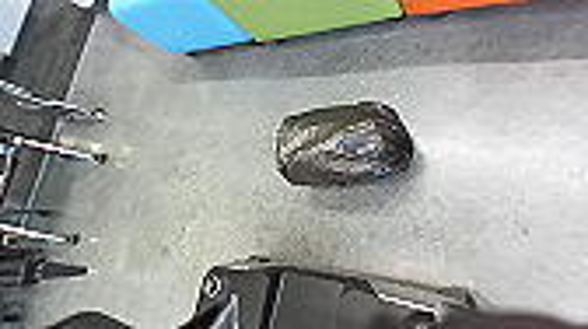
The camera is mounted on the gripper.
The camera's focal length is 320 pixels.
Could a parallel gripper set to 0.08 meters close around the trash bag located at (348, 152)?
no
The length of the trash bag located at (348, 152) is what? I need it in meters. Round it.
0.34
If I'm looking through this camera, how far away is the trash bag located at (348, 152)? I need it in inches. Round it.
31
